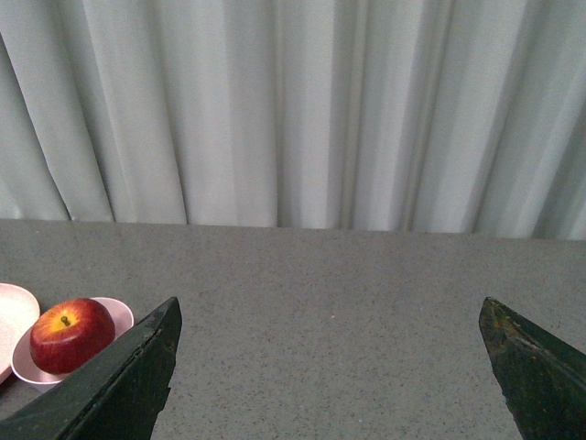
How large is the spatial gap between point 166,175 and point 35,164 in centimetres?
23.6

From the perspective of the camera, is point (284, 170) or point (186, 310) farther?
point (284, 170)

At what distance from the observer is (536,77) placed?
0.575 meters

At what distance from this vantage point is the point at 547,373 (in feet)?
0.249

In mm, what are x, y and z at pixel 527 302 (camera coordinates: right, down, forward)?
(338, 113, 522)

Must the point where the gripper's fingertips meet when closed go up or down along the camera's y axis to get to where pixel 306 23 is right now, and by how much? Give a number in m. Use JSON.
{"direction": "up", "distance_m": 0.314}

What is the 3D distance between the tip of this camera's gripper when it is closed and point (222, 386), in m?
0.352

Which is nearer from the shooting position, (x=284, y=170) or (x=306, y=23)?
(x=306, y=23)

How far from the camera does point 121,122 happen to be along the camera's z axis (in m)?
0.580

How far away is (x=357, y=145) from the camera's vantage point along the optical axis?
662mm

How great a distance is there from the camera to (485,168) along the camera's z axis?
0.637m

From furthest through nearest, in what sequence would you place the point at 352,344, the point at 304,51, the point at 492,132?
the point at 492,132
the point at 304,51
the point at 352,344

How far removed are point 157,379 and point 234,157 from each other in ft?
1.857

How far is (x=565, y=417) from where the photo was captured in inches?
2.84

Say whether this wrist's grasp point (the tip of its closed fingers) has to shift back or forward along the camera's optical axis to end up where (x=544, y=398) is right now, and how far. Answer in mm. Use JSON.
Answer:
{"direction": "back", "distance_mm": 23}

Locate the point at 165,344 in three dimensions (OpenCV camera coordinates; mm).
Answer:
(-31, 29, 88)

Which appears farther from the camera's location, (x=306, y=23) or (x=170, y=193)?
(x=170, y=193)

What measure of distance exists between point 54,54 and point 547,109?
77.1cm

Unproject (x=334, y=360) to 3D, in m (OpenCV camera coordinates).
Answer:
(0.049, 0.162, 0.432)

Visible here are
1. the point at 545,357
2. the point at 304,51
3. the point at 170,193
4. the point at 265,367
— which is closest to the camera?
the point at 545,357

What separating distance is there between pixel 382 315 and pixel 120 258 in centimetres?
43.3

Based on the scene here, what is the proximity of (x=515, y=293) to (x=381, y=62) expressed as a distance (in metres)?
0.407

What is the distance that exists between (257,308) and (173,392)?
153mm

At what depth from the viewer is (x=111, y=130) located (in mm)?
612

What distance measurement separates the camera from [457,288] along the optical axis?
0.547m

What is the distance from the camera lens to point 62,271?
579mm

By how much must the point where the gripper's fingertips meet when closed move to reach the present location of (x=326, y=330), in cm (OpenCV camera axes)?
(3.5, 11.5, 37.2)
